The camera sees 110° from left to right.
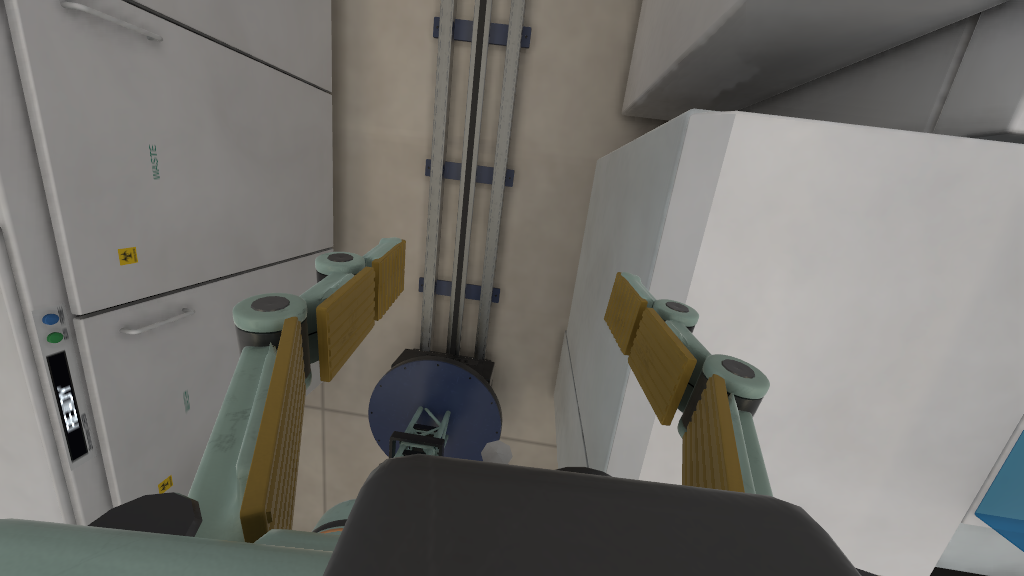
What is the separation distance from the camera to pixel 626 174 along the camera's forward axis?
29.81 inches

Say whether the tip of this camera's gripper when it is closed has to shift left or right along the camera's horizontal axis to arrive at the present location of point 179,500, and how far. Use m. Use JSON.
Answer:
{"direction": "left", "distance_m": 0.038}

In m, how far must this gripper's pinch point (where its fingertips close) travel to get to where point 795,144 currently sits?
0.432

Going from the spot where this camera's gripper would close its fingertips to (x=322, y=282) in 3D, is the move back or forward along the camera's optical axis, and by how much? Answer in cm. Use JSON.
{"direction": "back", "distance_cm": 5.7}

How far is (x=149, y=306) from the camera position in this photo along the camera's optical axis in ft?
2.343

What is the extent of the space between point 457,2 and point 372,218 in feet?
2.585

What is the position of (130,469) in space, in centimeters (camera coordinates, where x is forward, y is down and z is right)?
(72.2, 36.0, -75.7)

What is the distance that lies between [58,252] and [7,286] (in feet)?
0.237

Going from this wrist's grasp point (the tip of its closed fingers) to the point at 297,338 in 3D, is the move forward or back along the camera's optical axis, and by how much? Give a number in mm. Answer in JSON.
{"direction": "back", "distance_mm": 94}

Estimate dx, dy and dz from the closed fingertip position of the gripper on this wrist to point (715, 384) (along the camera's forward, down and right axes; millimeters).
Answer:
(-85, 30, 69)

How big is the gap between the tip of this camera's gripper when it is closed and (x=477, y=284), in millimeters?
1241

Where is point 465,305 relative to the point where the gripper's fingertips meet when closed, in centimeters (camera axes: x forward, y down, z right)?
(126.1, 6.9, -18.6)

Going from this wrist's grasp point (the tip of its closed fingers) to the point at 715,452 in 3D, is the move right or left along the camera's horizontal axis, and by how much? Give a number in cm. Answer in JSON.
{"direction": "right", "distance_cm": 5.6}

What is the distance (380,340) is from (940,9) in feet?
5.379

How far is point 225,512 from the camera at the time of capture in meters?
0.068

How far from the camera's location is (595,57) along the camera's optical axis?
3.945ft

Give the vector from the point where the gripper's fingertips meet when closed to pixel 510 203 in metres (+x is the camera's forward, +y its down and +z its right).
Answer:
(1.142, -0.315, -0.004)

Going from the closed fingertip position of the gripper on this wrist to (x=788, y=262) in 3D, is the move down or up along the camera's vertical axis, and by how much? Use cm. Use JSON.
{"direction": "up", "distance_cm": 3.4}

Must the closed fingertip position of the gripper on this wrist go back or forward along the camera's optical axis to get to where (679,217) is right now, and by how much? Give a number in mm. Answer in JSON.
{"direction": "forward", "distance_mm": 273}

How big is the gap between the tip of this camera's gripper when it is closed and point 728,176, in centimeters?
37.6
